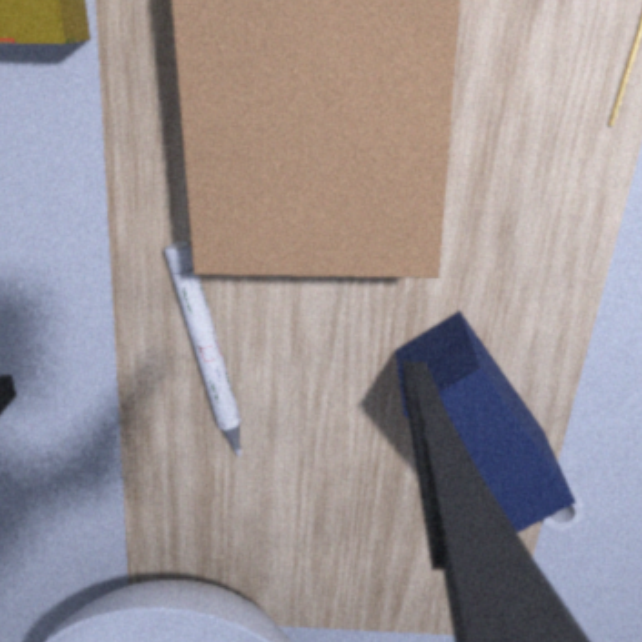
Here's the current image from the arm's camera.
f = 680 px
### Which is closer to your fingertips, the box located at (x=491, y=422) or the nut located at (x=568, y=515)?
the box

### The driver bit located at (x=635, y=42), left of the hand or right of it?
right

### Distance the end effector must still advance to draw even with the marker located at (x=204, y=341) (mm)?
about 252 mm

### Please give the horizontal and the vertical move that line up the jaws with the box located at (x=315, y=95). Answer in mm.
right by 10 mm and up by 20 mm

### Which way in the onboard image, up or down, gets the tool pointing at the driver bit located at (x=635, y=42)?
up

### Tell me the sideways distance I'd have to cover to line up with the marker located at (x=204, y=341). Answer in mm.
left by 59 mm

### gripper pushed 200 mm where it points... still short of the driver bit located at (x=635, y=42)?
yep

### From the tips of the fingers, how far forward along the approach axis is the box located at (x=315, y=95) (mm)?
about 208 mm

